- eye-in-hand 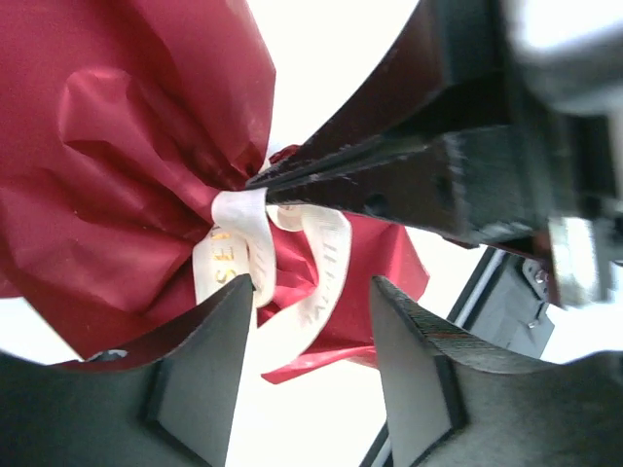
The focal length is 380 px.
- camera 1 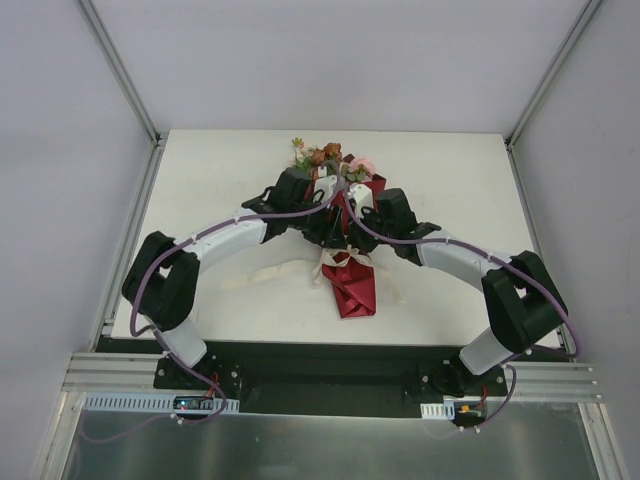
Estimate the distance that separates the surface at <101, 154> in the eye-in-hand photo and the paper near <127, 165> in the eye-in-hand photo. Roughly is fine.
11 mm
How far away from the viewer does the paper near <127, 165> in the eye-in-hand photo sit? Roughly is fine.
175 mm
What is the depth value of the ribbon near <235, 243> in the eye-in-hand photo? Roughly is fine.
182 mm
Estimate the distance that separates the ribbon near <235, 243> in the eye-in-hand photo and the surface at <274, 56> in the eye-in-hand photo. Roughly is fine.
146 mm
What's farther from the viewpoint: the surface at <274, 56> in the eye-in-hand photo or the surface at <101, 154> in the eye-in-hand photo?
the surface at <274, 56> in the eye-in-hand photo
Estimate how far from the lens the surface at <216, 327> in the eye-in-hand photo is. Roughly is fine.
99 mm
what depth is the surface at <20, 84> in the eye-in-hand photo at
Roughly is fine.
140 mm
